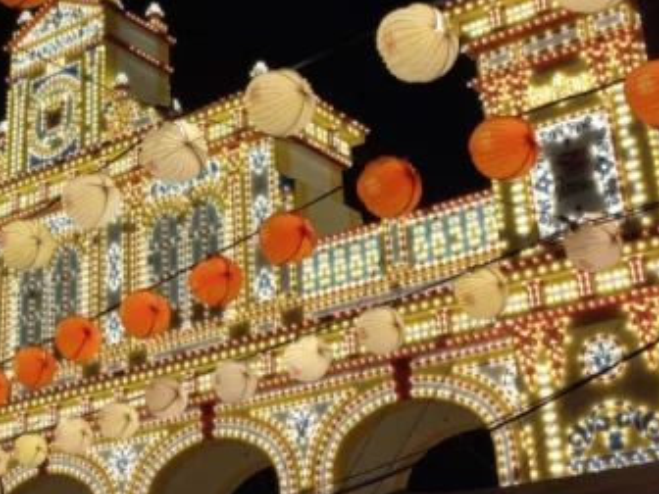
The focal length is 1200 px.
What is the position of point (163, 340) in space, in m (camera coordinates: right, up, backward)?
(-2.47, -1.39, -17.67)

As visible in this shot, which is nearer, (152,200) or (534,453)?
(534,453)

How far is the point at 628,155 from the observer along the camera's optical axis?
14146mm

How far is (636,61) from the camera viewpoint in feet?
46.7

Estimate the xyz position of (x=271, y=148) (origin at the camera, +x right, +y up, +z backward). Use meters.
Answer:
(-0.87, 1.46, -17.68)

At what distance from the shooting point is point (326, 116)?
1861 cm

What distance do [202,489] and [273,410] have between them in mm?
2483

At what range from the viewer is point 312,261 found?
16.9 meters

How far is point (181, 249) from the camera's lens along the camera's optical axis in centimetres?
1824

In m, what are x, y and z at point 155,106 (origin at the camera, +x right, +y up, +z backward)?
(-2.96, 2.39, -20.20)

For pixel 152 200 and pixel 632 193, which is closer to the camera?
pixel 632 193

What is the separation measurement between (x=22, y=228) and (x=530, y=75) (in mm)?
6688

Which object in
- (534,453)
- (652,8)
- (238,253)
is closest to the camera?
(652,8)

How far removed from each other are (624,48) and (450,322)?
3.90 meters

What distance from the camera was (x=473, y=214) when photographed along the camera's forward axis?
1579cm

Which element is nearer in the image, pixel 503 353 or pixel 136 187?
pixel 503 353

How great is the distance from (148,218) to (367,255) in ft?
13.4

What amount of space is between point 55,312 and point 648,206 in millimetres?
10363

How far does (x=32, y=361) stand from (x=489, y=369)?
18.3ft

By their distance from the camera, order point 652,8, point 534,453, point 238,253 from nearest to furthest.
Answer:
point 652,8
point 534,453
point 238,253

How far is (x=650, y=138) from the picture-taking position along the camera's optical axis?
46.2 ft

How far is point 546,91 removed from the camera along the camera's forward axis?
14865 millimetres

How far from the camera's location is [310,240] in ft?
41.5
